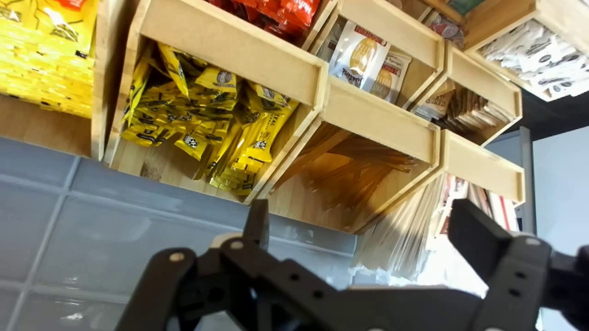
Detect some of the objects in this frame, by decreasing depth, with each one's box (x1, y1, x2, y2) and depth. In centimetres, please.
1. white paper packet: [370, 51, 412, 104]; 46.7 cm
2. wooden compartment organizer: [428, 41, 523, 146]; 44.2 cm
3. white paper packet: [317, 23, 342, 62]; 44.0 cm
4. white paper packet: [329, 21, 390, 91]; 43.5 cm
5. wooden compartment organizer: [310, 0, 444, 109]; 41.3 cm
6. yellow condiment packet: [245, 111, 292, 162]; 35.5 cm
7. wooden compartment organizer: [258, 77, 440, 233]; 34.6 cm
8. yellow condiment packet: [174, 134, 207, 160]; 34.6 cm
9. wooden compartment organizer: [0, 0, 138, 160]; 31.0 cm
10. wooden compartment organizer: [105, 0, 328, 203]; 26.9 cm
11. yellow condiment packet: [157, 42, 189, 97]; 24.9 cm
12. yellow condiment packet: [23, 0, 98, 58]; 23.1 cm

